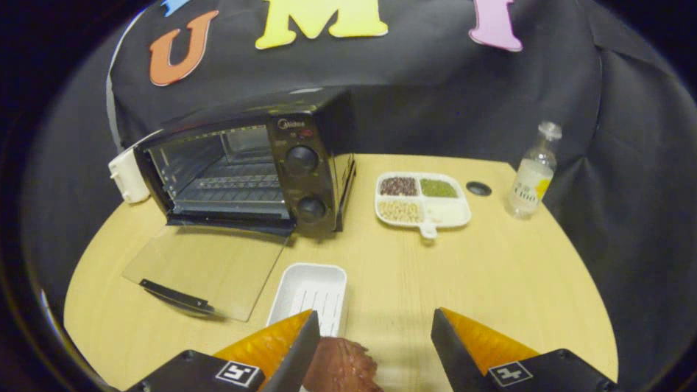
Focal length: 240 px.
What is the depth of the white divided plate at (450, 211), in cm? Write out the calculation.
Real size ≈ 16.0 cm
Edges: (374, 203), (469, 208)
Size in pixels = √((469 − 374)² + (208 − 203)²) = 95 px
Depth = focal length × real size / size in pixels = 240 × 16.0 / 95 = 40.4 cm
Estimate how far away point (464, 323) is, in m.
0.118
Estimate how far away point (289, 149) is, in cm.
23.0
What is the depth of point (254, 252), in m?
0.314
